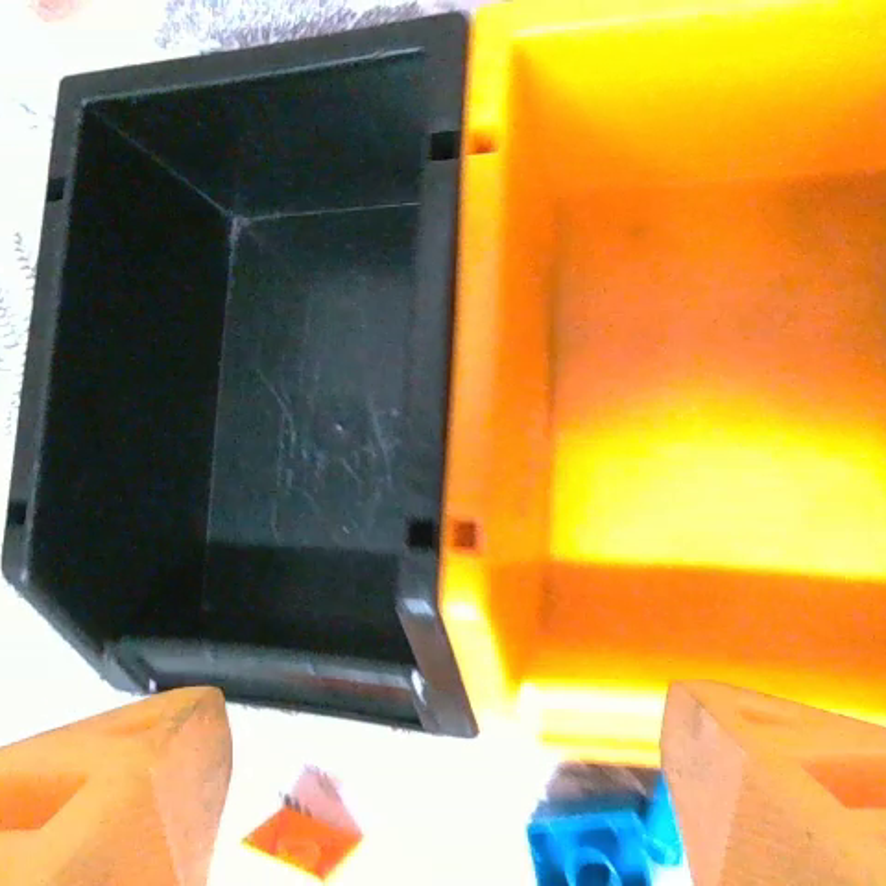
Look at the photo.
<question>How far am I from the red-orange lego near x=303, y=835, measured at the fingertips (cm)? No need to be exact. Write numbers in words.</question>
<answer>Seventeen centimetres</answer>
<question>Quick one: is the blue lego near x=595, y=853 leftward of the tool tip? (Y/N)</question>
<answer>N</answer>
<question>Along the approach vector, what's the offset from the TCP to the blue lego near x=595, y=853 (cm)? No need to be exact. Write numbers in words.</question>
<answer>Six centimetres</answer>
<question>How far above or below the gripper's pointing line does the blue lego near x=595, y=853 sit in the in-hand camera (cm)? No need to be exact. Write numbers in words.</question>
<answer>Eleven centimetres down</answer>
